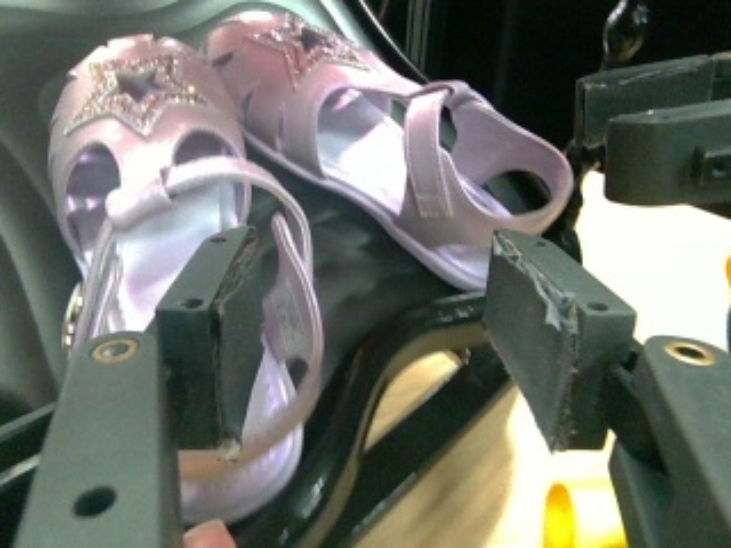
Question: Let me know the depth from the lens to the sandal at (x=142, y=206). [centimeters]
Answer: 13.2 cm

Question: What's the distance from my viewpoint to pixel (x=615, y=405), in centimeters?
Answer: 8.1 cm

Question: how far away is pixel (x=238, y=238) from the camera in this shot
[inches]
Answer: 4.0 in

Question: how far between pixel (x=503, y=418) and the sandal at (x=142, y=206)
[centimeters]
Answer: 24.3 cm

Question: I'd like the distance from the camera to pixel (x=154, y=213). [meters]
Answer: 0.132 m

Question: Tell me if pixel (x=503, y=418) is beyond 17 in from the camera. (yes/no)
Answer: No

